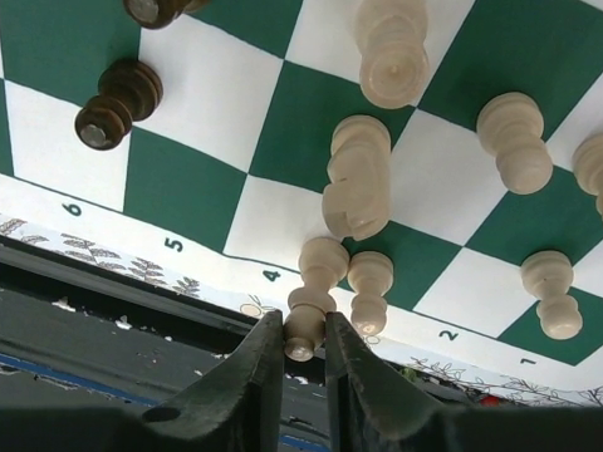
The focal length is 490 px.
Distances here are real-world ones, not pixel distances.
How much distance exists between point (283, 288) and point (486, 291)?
0.073 m

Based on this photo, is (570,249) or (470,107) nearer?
(470,107)

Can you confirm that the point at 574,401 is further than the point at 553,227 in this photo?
Yes

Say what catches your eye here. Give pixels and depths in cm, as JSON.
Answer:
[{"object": "cream pawn", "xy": [314, 284], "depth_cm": 15.6}, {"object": "board", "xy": [202, 162], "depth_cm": 15.0}]

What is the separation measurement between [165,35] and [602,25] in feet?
0.339

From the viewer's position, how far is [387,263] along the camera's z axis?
6.45 inches

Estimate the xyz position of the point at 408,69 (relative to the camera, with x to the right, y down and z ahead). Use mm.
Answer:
(20, -29, 94)

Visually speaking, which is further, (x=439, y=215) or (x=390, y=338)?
(x=390, y=338)

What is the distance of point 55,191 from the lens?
167 millimetres

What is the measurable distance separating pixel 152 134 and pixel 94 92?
0.019 meters

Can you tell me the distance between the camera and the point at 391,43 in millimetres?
92

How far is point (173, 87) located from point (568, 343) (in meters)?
0.167

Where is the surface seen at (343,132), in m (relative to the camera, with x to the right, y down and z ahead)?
(0.011, -0.024, 0.131)

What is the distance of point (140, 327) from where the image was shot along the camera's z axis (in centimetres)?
21.4

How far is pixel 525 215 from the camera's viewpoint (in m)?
0.148

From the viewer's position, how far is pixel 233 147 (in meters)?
0.145

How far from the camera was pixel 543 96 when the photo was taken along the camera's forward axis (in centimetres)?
12.5

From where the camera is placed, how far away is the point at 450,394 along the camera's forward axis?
21.9 centimetres
